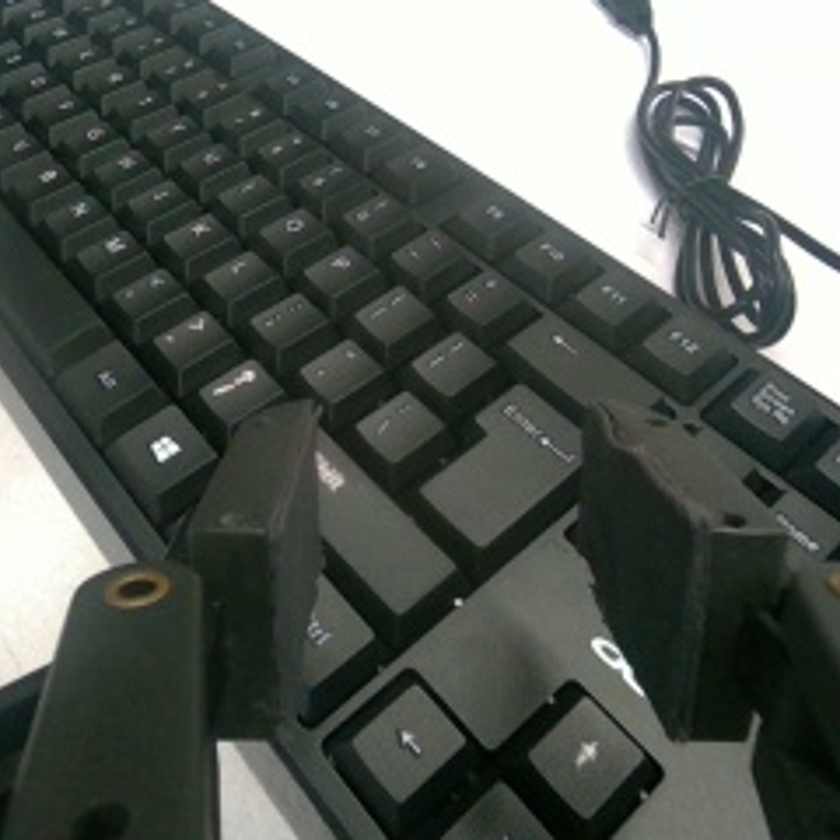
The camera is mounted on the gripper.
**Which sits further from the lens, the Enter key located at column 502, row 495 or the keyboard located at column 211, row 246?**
My answer is the keyboard.

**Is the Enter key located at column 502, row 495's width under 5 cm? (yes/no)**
yes

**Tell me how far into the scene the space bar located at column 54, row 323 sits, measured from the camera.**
I'd estimate 17.2 cm.

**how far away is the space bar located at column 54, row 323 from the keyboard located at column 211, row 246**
approx 4.0 cm

